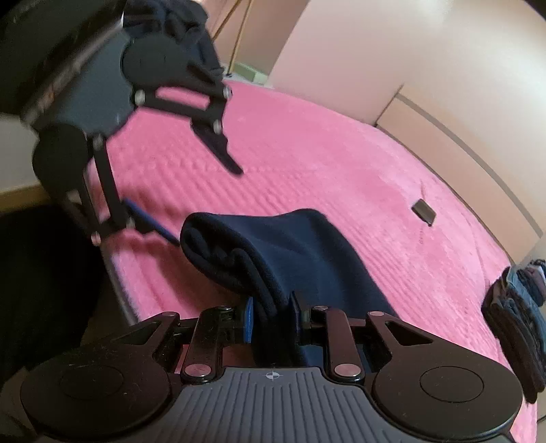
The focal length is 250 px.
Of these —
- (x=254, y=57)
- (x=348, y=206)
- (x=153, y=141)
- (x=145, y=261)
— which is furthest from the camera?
(x=254, y=57)

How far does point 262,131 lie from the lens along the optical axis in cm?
53.9

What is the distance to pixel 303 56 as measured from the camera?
1.006m

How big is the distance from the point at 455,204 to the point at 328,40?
1073 mm

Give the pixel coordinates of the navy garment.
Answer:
[290,245]

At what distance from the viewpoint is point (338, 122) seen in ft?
3.338

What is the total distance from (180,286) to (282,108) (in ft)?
2.486

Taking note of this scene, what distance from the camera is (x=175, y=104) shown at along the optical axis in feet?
0.652

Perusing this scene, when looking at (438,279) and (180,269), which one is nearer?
(180,269)

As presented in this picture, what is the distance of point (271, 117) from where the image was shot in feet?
2.116

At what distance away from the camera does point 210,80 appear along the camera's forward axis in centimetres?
22.0

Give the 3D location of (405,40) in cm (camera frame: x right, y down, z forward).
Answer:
(93.1, -134.9, 116.0)

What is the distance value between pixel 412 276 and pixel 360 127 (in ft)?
3.601

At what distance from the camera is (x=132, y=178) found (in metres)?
0.266

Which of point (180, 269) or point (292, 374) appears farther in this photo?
point (180, 269)

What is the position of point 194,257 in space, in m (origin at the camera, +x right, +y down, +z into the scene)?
(-0.048, 0.013, 0.160)

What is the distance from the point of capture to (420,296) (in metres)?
0.344

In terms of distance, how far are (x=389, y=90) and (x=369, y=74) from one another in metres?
0.393
